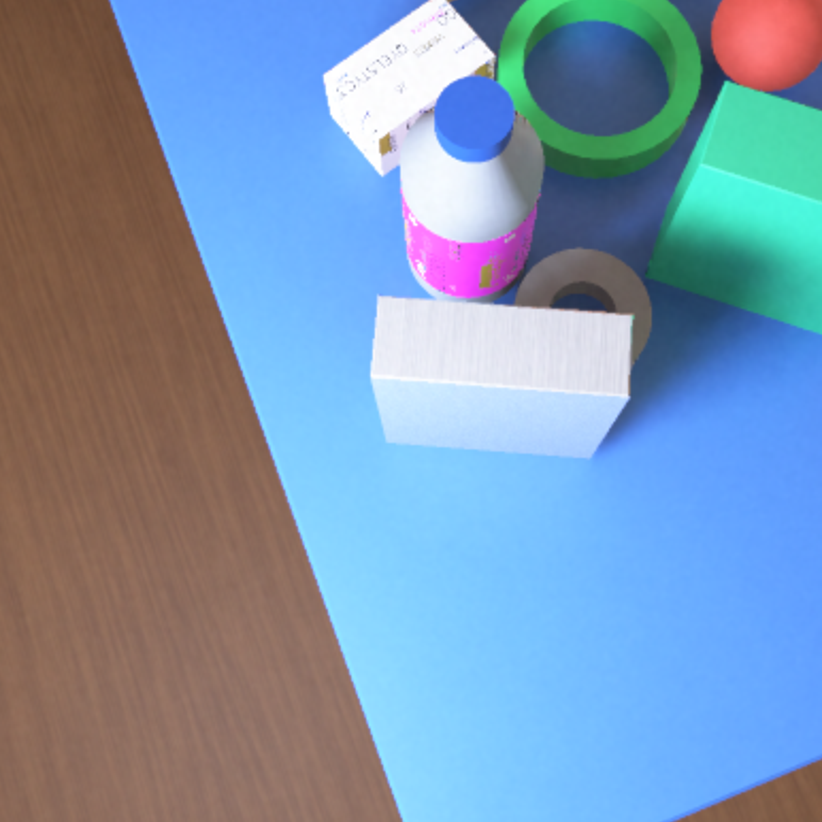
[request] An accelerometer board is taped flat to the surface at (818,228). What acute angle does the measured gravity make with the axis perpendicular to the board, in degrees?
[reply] 90°
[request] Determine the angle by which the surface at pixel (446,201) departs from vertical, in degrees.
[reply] 29°
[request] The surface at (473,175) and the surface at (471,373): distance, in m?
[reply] 0.08 metres
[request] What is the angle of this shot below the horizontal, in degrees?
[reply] 78°
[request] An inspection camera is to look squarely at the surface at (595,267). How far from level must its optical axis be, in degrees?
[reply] 90°
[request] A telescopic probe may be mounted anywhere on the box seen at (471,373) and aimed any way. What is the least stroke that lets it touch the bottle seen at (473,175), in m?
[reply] 0.04 metres
